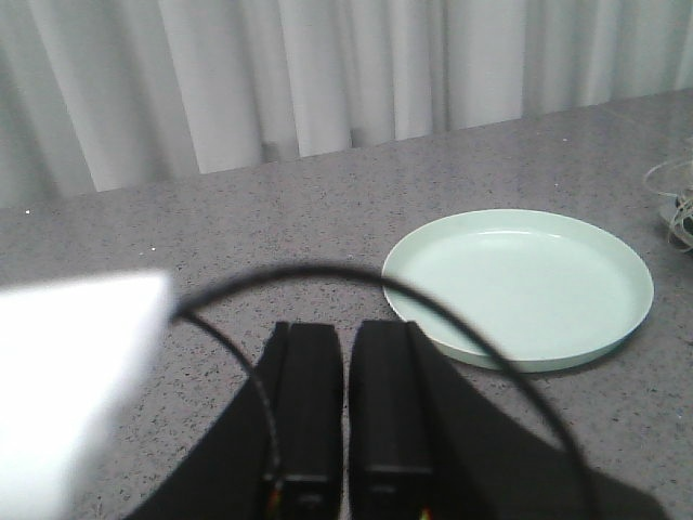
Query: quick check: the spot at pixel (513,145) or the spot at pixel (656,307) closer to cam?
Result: The spot at pixel (656,307)
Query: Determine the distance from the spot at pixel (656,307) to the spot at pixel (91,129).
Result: 0.612 m
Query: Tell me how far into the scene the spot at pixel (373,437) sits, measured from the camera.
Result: 0.082 m
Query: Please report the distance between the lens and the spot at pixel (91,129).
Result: 0.641 m
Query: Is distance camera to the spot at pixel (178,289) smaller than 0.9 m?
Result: Yep
